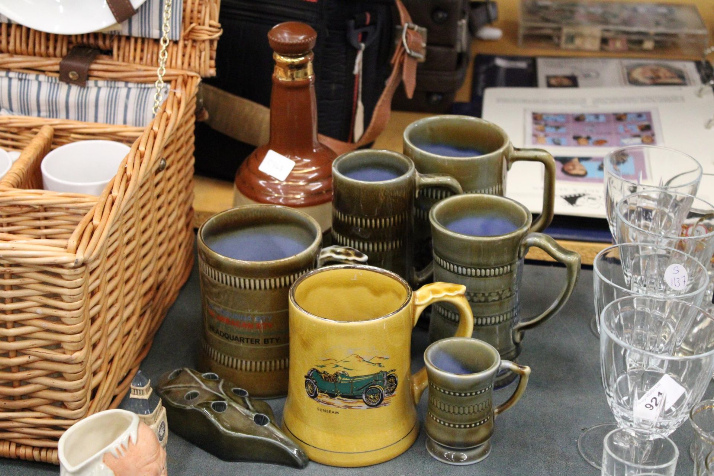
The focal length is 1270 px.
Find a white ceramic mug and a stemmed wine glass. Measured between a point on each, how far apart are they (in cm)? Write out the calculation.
White ceramic mug: at (82, 166), depth ~ 111.2 cm
Stemmed wine glass: at (645, 177), depth ~ 115.9 cm
Gap in the image plane ~ 50.2 cm
Depth gap = 115.9 - 111.2 = 4.7 cm
Distance = sqrt(gap in the image plane**2 + depth gap**2) = sqrt(50.2**2 + 4.7**2) = 50.4 cm
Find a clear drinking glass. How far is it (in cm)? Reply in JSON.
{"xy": [644, 273], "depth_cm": 102.7}
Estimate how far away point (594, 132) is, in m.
1.365
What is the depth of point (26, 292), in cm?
91.0
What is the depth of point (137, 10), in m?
1.146
